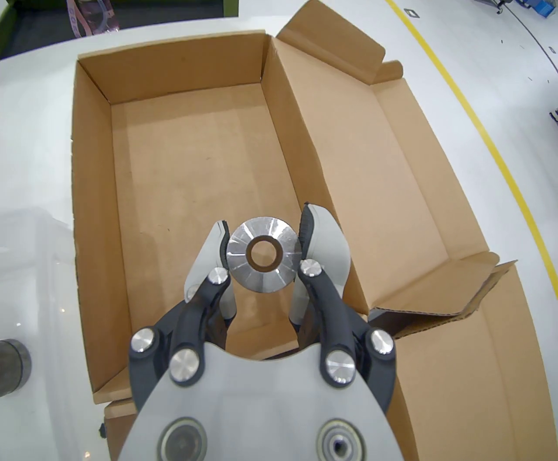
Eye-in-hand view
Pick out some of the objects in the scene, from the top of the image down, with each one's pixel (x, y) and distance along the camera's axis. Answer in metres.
pink transparent plastic object: [95, 17], 0.481 m
open cardboard box: [172, 140], 0.257 m

